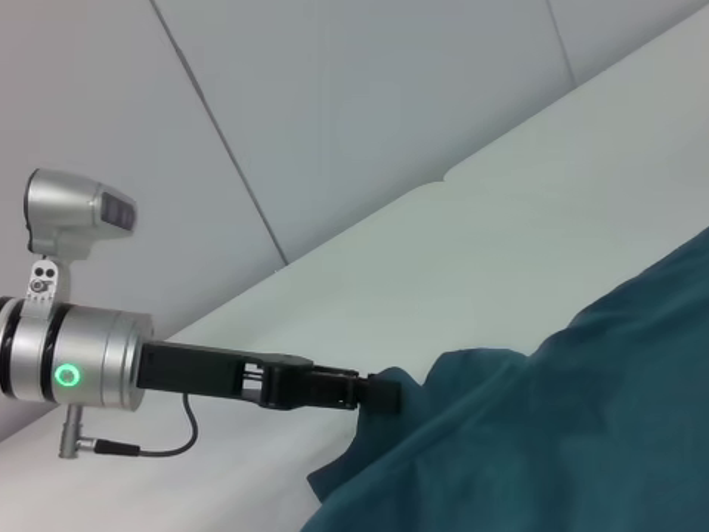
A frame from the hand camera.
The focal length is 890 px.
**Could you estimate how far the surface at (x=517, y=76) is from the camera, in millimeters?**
About 973mm.

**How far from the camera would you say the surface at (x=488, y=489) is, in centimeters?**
About 46.3cm.

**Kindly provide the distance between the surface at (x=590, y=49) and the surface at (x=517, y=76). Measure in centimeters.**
About 9.9cm.

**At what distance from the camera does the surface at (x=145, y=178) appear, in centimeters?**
About 84.3cm.

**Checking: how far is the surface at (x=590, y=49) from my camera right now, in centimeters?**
About 100.3cm.

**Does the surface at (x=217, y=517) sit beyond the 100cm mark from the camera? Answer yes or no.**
No.

